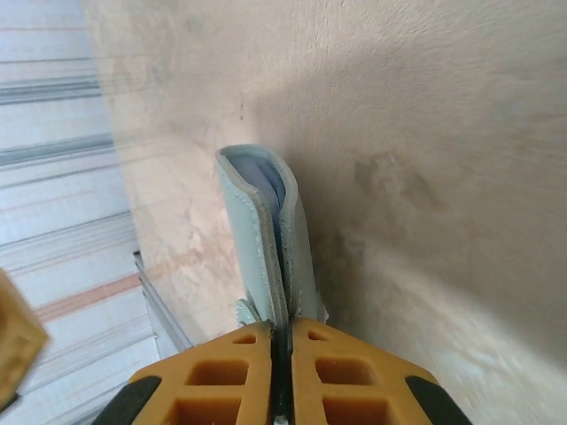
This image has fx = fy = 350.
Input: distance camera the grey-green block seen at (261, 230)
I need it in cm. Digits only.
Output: 8.6
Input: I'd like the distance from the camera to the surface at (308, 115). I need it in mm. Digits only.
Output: 120
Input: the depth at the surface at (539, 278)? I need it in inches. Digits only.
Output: 2.9
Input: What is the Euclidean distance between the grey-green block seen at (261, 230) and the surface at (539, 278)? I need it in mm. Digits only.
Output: 62
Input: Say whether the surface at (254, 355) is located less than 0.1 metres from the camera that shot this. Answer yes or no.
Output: Yes
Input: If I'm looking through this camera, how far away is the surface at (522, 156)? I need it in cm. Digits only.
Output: 7.0
